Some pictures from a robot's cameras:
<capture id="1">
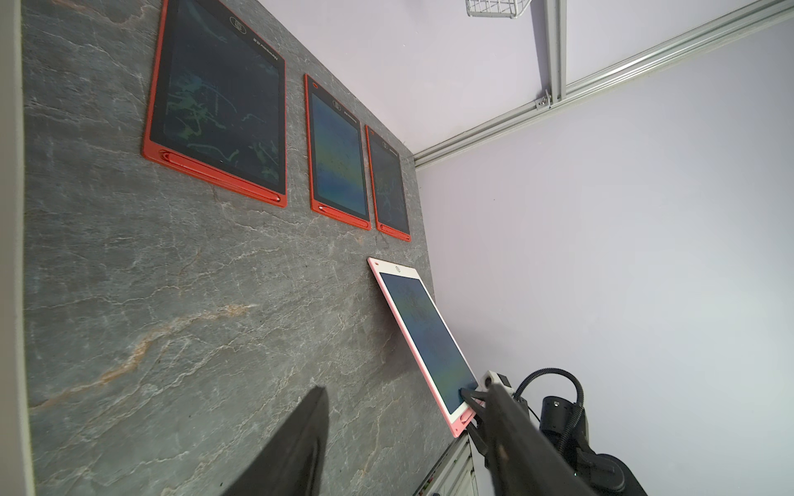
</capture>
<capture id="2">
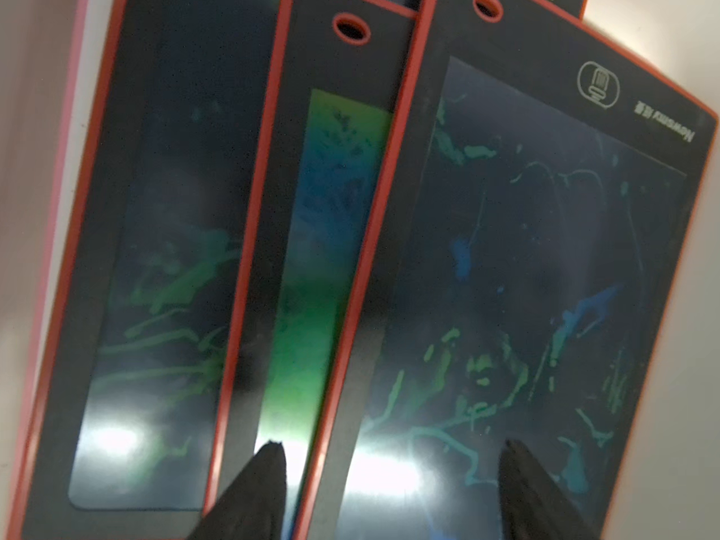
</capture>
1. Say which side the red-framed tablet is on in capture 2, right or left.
right
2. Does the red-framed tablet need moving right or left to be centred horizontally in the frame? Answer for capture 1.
right
